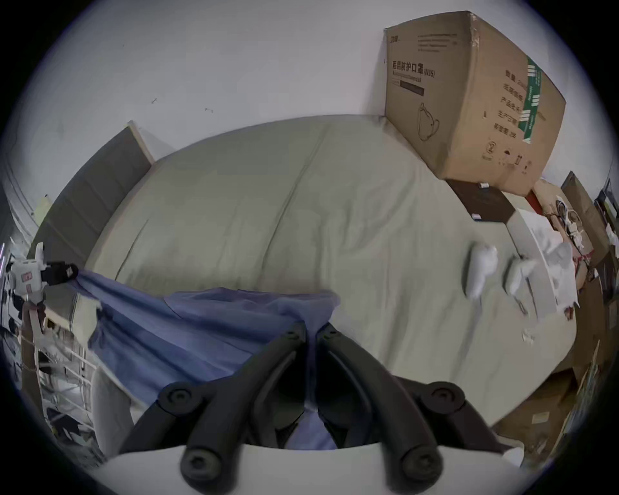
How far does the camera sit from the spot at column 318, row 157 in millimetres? Somewhere near 504 mm.
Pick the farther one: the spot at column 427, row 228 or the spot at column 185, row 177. My answer is the spot at column 185, row 177.
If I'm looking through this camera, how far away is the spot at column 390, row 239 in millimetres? That's 318 mm.
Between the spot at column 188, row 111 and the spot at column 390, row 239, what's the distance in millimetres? My estimate is 1171 mm.
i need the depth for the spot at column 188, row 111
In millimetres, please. I'd say 686 mm.
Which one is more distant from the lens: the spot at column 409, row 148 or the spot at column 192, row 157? The spot at column 192, row 157 is further.
